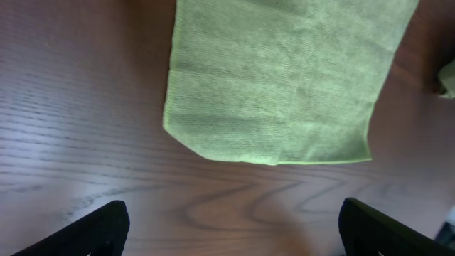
In the wrist camera view, aligning the jaws with the green cloth at (280, 61) takes a move of 54 mm right and 29 mm up.
Depth-wise, along the approach, the green cloth at (280, 61) lies in front of the fingers by 180 mm.
